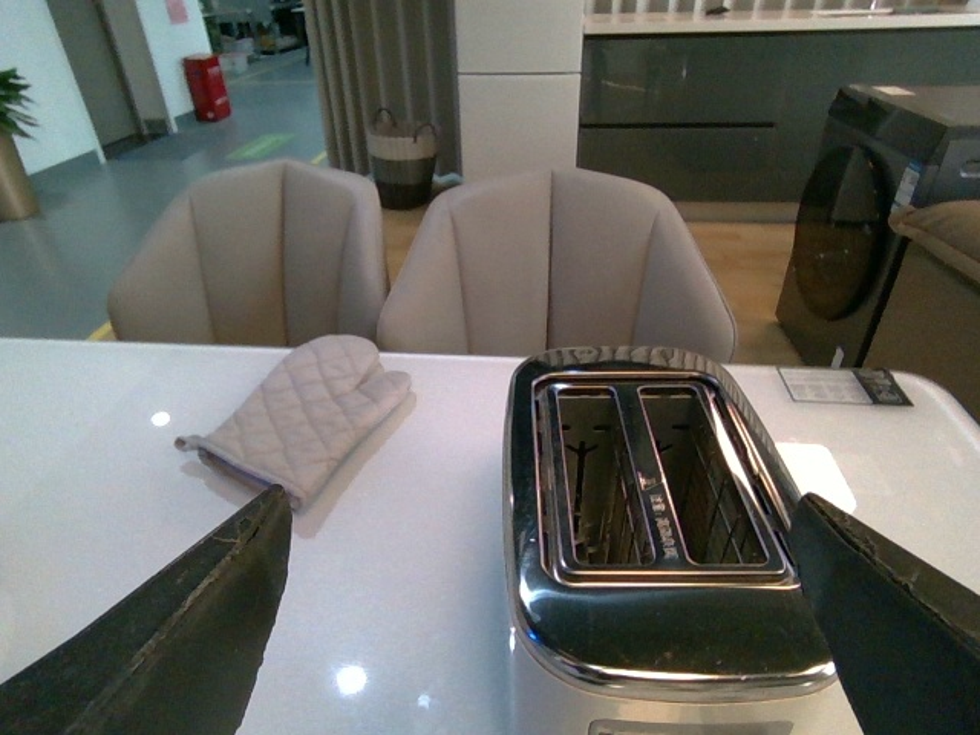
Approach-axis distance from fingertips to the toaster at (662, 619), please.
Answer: around 95 mm
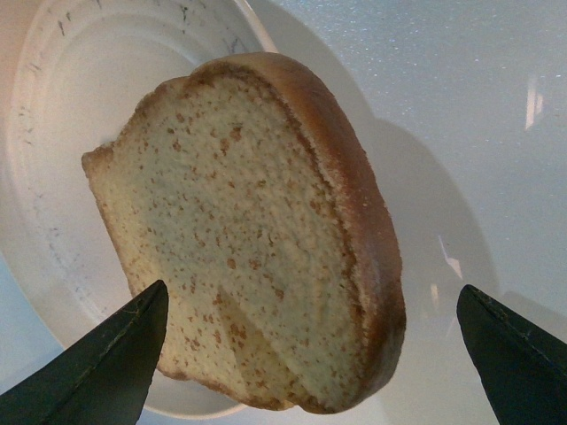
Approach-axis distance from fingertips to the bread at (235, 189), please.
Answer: around 14 mm
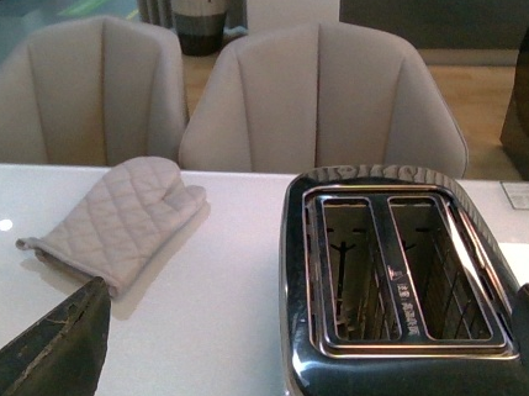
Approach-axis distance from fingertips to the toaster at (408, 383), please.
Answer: around 97 mm
